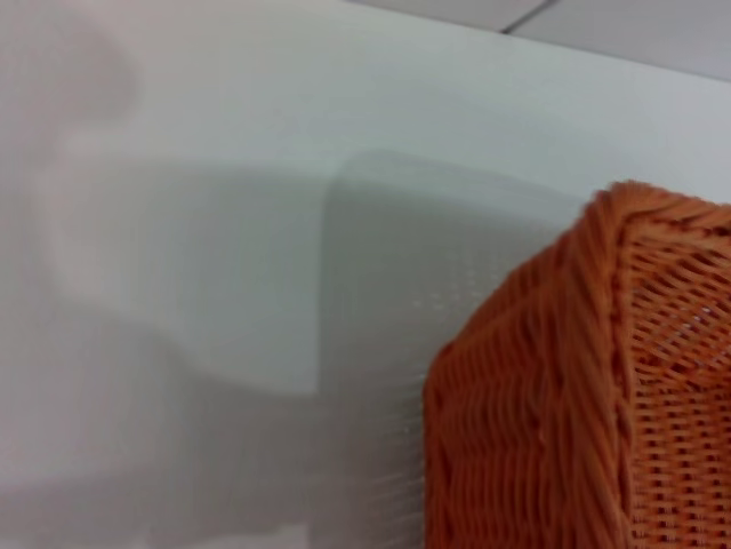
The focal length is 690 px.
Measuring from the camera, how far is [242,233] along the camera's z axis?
0.831 ft

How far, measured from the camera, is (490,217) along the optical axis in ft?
1.038

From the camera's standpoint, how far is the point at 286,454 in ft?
0.793

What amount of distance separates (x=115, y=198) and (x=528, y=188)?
19.1 cm

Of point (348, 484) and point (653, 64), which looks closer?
point (348, 484)

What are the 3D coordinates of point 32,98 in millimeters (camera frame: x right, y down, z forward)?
(-105, -58, 226)

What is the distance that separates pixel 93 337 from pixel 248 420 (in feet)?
0.189

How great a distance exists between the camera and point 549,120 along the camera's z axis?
351 millimetres

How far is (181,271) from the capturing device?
0.783 feet

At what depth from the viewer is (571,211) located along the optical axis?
34.4 centimetres

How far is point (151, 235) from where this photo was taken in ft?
0.775

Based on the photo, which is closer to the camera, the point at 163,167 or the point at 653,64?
the point at 163,167

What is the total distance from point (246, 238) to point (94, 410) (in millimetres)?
78

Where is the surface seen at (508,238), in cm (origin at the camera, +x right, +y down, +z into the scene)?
(6.9, -1.8, 31.8)

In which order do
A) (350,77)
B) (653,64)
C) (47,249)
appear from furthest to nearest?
1. (653,64)
2. (350,77)
3. (47,249)

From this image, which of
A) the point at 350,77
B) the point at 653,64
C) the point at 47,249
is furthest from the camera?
the point at 653,64

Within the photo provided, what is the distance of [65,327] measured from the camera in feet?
0.713

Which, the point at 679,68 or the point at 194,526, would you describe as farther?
the point at 679,68

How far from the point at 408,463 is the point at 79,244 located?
5.54 inches

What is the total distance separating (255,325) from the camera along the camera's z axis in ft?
0.813

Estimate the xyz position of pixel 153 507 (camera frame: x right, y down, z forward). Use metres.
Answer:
(-0.063, 0.071, 0.217)

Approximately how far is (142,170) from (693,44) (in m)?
0.302

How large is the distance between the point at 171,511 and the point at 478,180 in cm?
19.1
